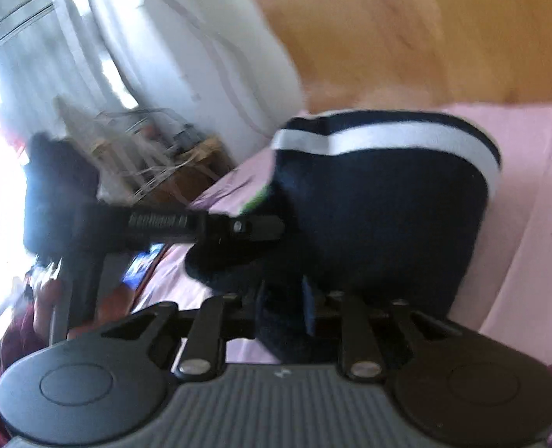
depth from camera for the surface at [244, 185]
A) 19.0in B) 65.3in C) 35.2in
A
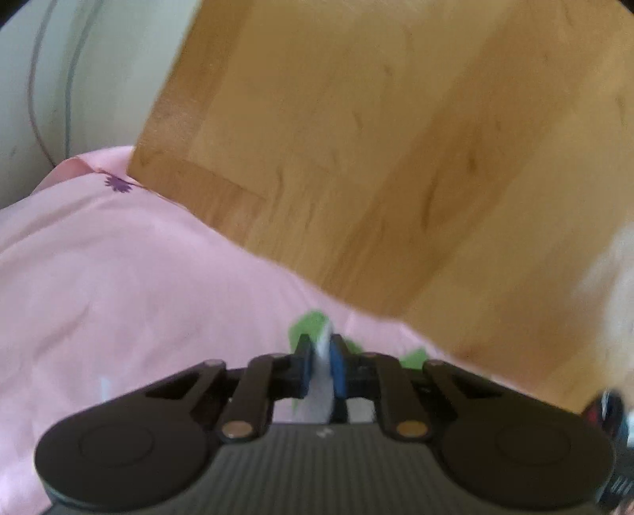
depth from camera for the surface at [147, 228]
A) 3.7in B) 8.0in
B
